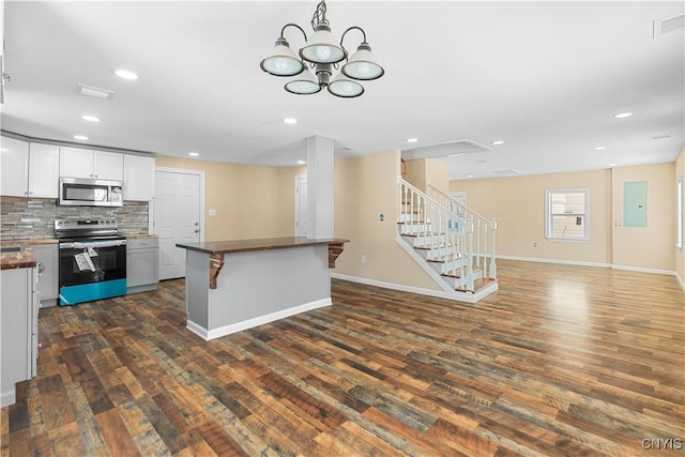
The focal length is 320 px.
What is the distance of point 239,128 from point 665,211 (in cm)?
855

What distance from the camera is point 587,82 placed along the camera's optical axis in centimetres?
266

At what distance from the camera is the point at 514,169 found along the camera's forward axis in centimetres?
761

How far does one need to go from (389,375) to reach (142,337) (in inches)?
97.3

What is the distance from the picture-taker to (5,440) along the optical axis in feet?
5.73

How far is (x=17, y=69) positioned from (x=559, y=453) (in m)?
4.33

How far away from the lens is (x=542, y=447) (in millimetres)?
1713

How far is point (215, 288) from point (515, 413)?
107 inches

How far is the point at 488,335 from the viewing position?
334 cm

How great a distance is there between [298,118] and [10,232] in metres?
4.35

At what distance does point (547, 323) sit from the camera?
12.1 feet

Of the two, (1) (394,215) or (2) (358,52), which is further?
(1) (394,215)

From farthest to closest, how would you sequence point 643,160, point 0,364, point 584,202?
point 584,202 > point 643,160 > point 0,364

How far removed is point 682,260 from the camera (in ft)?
18.4

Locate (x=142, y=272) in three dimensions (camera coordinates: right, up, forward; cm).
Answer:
(-316, -70, 511)

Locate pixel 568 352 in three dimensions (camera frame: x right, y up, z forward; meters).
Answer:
(2.05, -1.12, 2.92)

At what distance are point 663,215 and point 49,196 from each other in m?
11.1

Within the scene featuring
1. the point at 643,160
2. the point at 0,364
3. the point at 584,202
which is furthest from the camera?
the point at 584,202

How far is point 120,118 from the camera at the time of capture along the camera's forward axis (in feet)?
11.8

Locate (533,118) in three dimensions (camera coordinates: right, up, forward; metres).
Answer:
(2.14, 1.23, 3.61)

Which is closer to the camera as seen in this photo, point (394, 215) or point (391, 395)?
point (391, 395)

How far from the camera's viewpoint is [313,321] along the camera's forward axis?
12.3ft
